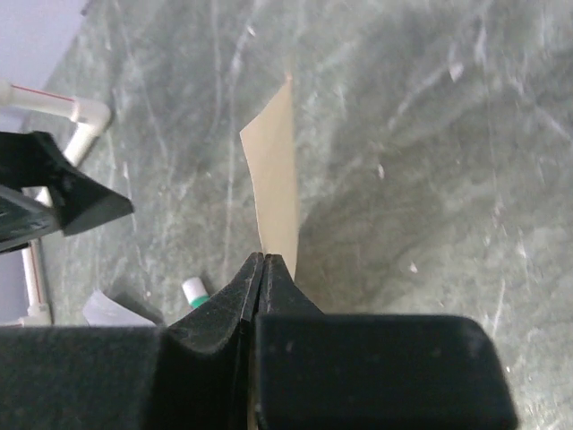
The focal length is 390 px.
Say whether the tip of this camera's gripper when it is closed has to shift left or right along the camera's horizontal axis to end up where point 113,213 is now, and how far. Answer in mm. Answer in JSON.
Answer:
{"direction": "left", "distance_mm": 147}

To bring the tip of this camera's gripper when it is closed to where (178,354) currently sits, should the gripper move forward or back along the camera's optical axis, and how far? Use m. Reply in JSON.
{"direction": "back", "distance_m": 0.110}

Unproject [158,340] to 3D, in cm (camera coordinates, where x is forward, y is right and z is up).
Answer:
(3.3, -1.1, -1.1)

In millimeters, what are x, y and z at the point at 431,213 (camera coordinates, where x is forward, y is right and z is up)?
(242, 90, 1)

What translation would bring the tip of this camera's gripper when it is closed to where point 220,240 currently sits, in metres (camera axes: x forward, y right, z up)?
(0.227, -0.056, -0.007)

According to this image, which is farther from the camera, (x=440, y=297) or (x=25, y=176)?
(x=25, y=176)

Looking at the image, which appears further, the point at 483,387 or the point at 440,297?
the point at 440,297

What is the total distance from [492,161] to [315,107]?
136mm

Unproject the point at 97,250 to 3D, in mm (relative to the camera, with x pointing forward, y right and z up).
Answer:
(566, -279, -52)

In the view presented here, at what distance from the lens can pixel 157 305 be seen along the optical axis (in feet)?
1.484

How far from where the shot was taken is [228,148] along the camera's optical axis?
37.1cm

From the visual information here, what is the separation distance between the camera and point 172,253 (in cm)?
43.2

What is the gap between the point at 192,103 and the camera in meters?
0.409

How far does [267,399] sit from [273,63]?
13.18 inches

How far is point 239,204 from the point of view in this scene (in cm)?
36.0

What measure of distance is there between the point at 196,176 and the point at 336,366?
38.9cm

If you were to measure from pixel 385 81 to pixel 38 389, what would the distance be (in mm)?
270

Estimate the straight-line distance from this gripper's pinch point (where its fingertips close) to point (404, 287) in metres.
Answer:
0.137

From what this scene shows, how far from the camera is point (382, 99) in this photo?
264 millimetres

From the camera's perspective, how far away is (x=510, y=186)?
0.699 ft

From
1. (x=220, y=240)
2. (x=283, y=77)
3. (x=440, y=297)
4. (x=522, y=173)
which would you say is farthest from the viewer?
(x=220, y=240)

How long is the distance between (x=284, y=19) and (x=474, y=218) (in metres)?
0.224

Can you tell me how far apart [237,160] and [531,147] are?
235 millimetres

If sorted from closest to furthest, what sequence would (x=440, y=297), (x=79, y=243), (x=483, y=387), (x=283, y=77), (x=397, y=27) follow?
(x=483, y=387) → (x=440, y=297) → (x=397, y=27) → (x=283, y=77) → (x=79, y=243)

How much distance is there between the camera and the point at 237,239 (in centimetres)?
36.0

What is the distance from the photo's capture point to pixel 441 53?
238 mm
